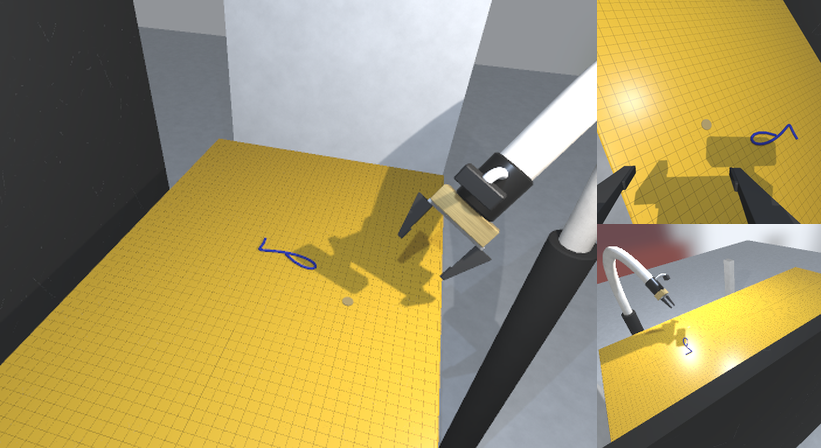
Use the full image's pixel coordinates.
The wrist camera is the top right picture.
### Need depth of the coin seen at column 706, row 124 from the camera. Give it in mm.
about 271 millimetres

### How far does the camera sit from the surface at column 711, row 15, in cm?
about 36.0 centimetres

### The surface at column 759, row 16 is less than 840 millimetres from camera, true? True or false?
true

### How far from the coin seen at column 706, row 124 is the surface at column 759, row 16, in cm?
about 35.2 centimetres

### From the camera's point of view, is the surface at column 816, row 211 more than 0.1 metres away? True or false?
true

